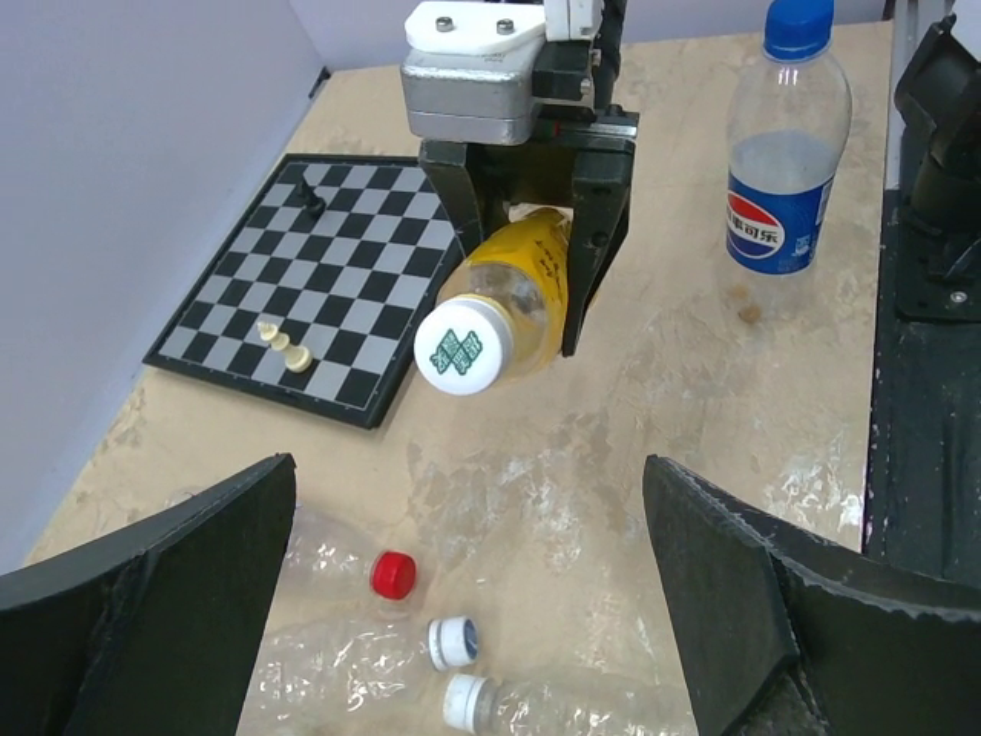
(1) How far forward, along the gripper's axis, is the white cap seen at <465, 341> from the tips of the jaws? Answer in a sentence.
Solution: The axial distance from the jaws to the white cap seen at <465, 341> is 0.051 m.
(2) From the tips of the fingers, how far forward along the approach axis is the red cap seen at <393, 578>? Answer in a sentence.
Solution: To be level with the red cap seen at <393, 578>, the gripper must still advance 0.087 m.
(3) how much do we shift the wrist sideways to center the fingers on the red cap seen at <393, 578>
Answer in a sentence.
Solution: Laterally, the red cap seen at <393, 578> lies away from the gripper tips by 0.065 m left.
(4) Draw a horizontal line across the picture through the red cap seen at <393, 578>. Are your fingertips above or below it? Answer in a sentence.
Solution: In the picture, the fingertips are above the red cap seen at <393, 578>.
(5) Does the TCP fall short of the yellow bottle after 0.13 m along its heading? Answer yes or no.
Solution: no
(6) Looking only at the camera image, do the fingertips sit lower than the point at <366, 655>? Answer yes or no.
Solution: No.
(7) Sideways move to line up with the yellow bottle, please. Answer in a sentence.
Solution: The lateral move that lines the hand up with the yellow bottle is 0.006 m right.
